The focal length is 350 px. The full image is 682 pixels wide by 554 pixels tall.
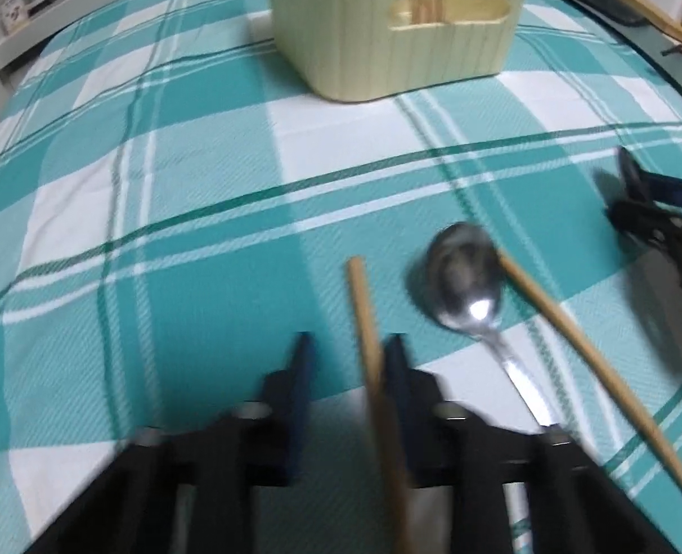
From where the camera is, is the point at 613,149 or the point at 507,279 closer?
the point at 507,279

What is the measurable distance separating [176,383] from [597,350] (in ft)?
0.58

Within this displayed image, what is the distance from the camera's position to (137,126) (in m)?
0.19

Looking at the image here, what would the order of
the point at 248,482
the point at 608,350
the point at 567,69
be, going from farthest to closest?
the point at 567,69 > the point at 608,350 > the point at 248,482

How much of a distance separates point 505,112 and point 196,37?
277 millimetres

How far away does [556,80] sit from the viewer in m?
0.22

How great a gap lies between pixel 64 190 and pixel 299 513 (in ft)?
0.73

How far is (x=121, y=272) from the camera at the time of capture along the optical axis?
0.14 metres

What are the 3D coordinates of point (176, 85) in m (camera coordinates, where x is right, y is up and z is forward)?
(-0.124, 0.141, 0.209)

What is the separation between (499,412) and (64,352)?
7.52 inches

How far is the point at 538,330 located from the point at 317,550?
0.12 m

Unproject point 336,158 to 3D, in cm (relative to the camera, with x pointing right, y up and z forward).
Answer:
(-0.3, 6.1, 17.1)

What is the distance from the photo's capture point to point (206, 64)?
0.22 metres

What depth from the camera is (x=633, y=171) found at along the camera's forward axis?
0.457 feet

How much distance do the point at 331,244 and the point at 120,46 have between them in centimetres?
35.8

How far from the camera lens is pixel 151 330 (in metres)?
0.13

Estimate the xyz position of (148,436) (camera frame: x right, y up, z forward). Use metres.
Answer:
(-0.046, -0.039, 0.068)

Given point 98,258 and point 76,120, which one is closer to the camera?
point 98,258

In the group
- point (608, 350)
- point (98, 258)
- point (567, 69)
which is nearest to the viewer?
point (608, 350)

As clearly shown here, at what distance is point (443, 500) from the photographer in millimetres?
102

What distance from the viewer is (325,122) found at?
0.18m

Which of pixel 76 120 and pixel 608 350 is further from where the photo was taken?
pixel 76 120

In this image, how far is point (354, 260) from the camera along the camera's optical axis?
0.14 m
